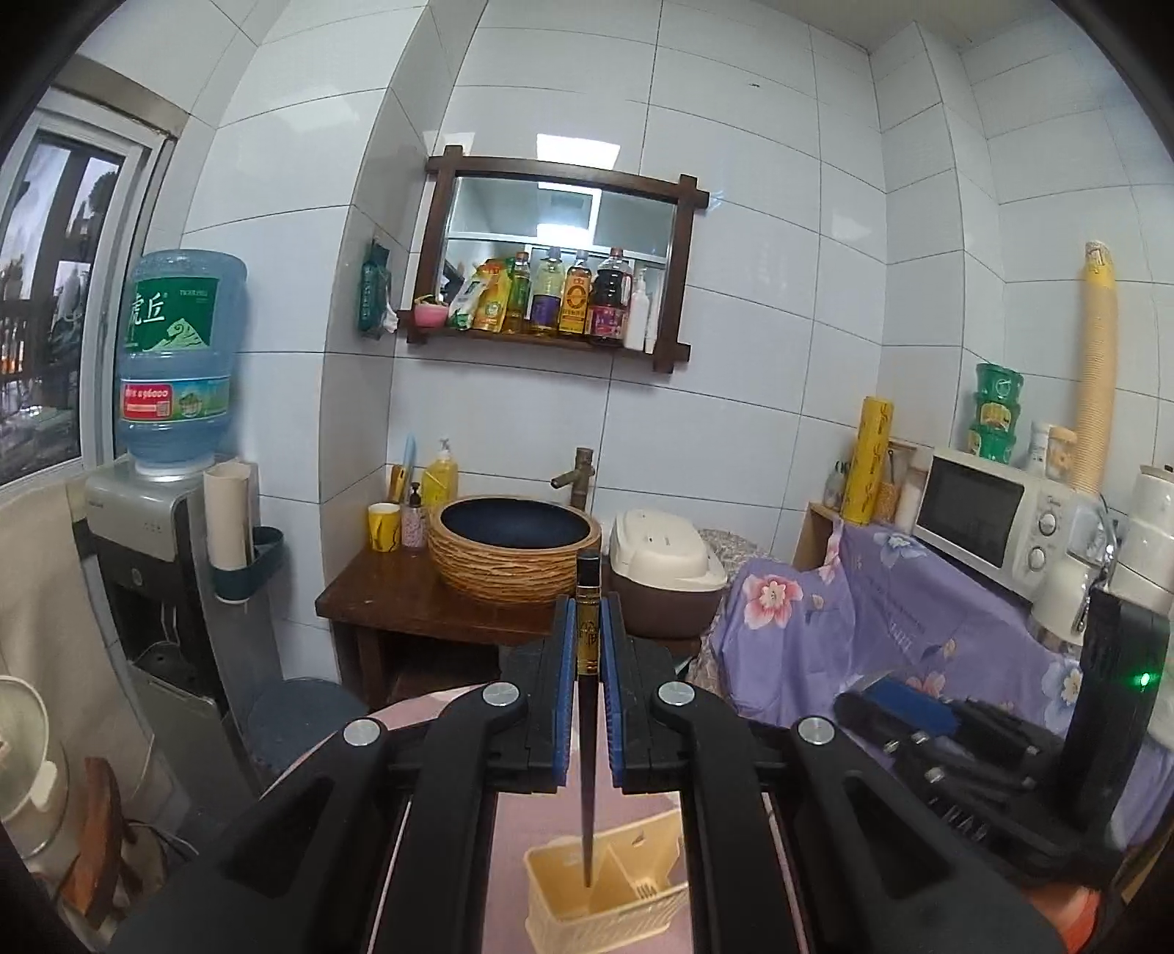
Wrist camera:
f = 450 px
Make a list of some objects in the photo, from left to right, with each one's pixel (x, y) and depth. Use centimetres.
1. yellow cup: [384, 519]; 102.4 cm
2. yellow soap bottle: [439, 479]; 111.9 cm
3. wood framed mirror: [482, 208]; 102.6 cm
4. woven vessel sink: [500, 549]; 81.2 cm
5. white brown plastic container: [669, 584]; 78.4 cm
6. purple floral tablecloth: [786, 641]; 82.6 cm
7. yellow cylindrical canister: [865, 476]; 107.6 cm

